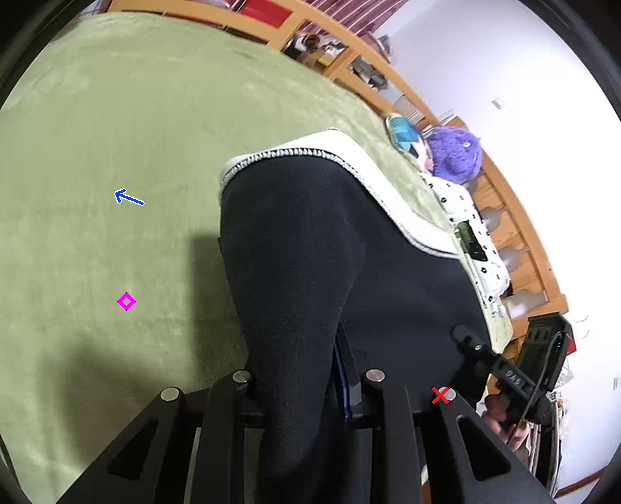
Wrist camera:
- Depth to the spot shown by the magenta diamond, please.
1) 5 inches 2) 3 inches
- 1
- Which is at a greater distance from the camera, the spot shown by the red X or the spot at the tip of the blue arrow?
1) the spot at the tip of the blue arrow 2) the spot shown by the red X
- 1
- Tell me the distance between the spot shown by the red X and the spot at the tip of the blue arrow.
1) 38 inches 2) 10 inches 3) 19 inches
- 2
